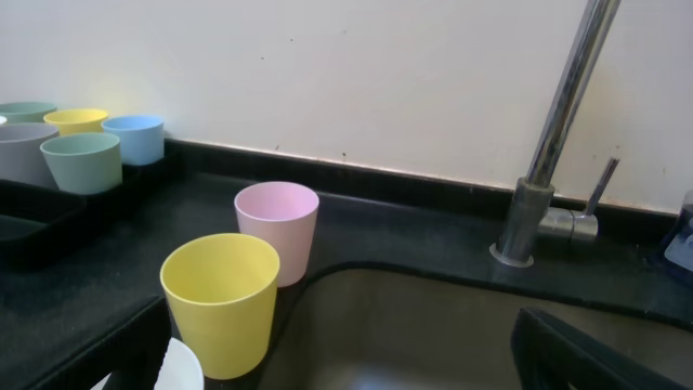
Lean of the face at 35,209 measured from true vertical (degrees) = 2
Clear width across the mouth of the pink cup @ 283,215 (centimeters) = 6.4
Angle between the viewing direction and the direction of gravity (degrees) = 63
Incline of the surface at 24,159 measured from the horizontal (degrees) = 85
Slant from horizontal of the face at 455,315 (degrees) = 68
